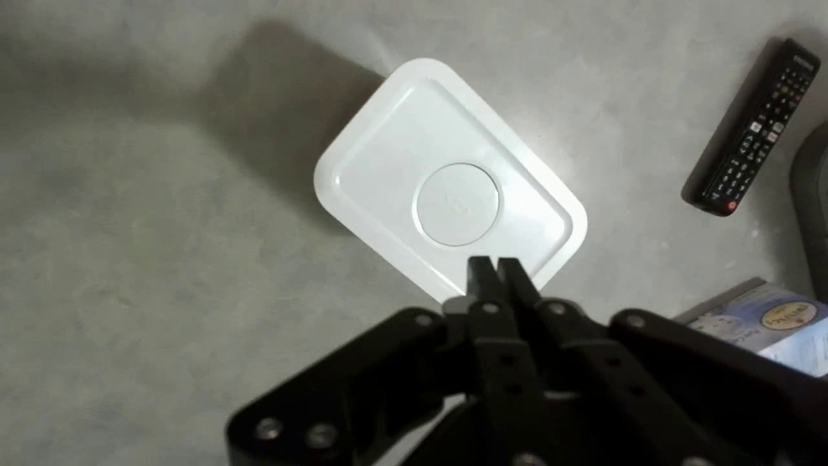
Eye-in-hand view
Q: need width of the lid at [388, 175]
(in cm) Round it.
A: 11
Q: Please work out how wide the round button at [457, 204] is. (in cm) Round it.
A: 5
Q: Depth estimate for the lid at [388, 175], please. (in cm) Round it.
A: 27
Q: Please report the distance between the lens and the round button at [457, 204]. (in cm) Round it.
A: 28
